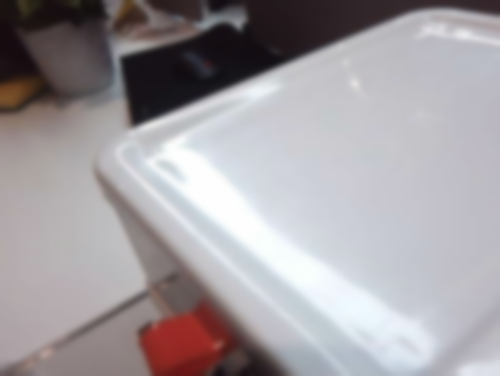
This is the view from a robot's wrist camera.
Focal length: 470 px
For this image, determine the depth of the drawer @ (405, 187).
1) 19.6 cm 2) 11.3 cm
2)

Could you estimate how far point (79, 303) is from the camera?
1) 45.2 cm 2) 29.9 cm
1)

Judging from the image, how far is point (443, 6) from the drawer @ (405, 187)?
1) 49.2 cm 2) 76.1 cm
1)

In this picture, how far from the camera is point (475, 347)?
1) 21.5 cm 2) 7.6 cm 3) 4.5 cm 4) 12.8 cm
2)

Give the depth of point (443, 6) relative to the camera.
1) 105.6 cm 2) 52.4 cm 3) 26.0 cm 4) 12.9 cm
2)

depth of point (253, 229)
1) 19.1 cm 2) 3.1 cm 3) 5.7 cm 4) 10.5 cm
4)

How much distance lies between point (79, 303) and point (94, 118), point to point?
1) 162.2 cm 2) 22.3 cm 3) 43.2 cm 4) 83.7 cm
3)

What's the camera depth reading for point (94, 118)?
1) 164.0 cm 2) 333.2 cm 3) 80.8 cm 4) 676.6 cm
3)

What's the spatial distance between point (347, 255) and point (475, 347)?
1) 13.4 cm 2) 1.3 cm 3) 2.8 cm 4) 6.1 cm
3)

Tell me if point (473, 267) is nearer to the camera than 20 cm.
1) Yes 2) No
1)

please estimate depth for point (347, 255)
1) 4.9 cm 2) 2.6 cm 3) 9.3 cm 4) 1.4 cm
3)

